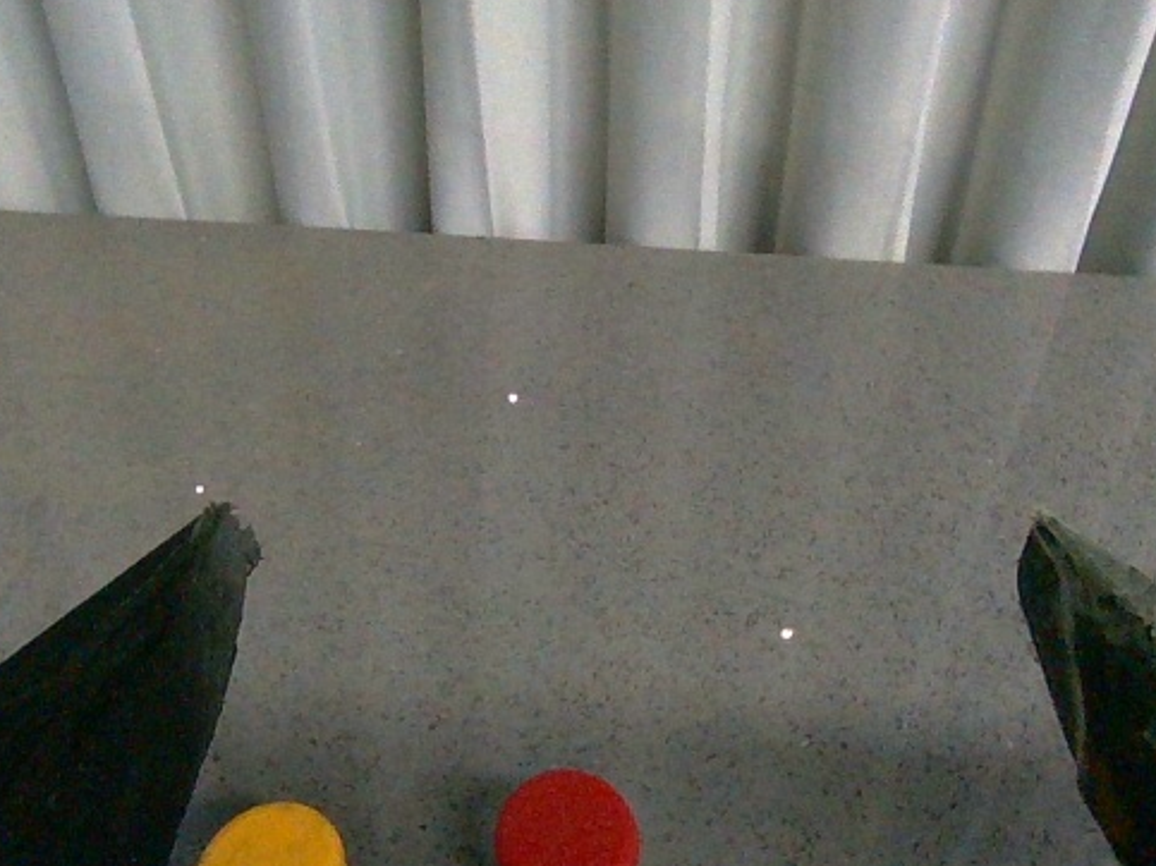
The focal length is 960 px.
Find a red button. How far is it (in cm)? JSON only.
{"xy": [568, 838], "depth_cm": 24.5}
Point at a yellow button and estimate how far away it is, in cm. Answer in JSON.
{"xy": [269, 862], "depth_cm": 24.3}
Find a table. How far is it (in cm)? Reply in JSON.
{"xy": [731, 427], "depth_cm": 52.8}
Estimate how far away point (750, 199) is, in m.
0.729
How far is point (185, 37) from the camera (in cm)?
69.1
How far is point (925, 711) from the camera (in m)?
0.365
